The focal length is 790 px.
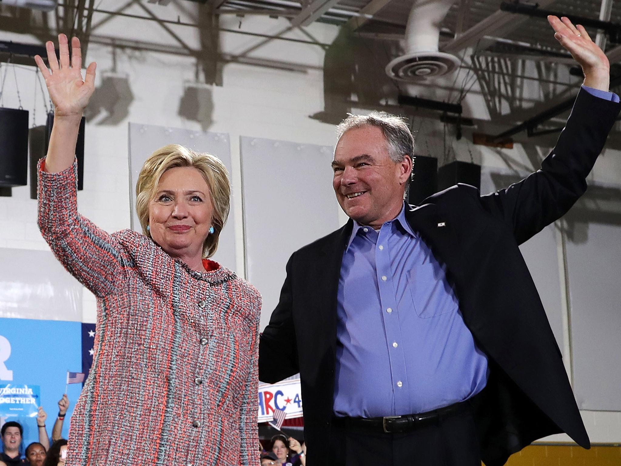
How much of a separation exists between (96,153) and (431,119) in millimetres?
3861

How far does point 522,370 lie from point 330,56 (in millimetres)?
6976

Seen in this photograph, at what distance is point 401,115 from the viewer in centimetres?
885

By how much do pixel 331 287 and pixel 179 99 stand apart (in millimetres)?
5849

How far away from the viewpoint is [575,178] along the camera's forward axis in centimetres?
237

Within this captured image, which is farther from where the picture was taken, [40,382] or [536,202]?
[40,382]

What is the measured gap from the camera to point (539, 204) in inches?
94.6

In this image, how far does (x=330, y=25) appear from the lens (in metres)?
8.88

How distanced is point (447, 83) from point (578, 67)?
163 centimetres

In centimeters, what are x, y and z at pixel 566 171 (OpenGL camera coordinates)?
(76, 18, -236)

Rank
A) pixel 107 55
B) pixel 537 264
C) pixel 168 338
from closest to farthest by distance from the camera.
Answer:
1. pixel 168 338
2. pixel 107 55
3. pixel 537 264

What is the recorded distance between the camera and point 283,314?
2576mm

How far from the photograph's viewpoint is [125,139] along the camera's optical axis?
7.54 metres

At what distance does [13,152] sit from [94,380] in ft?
17.8

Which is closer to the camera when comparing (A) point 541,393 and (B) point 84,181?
(A) point 541,393

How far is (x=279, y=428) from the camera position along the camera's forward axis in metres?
7.25

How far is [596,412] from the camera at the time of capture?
8.88m

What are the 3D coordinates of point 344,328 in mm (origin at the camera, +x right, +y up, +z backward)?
(101, -287, -2381)

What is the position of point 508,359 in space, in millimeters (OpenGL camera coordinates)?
(553, -353, -2215)

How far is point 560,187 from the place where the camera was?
238 cm

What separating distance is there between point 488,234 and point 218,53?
633cm

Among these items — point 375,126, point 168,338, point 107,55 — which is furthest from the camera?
point 107,55

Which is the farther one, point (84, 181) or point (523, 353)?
point (84, 181)
